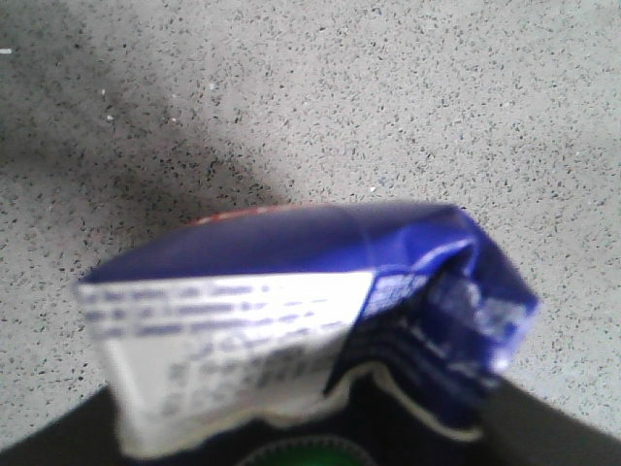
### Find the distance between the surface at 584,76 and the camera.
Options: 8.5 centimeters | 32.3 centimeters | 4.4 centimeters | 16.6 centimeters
32.3 centimeters

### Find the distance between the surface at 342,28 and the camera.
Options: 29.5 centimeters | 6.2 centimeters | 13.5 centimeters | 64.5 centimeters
29.5 centimeters

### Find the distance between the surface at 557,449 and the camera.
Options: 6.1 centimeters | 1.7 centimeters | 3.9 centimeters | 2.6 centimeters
6.1 centimeters

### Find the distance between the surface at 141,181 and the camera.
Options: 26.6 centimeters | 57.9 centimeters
26.6 centimeters

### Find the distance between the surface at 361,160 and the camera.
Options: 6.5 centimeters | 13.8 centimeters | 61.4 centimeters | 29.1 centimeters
29.1 centimeters

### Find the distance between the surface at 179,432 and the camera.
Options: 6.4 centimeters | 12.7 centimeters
6.4 centimeters

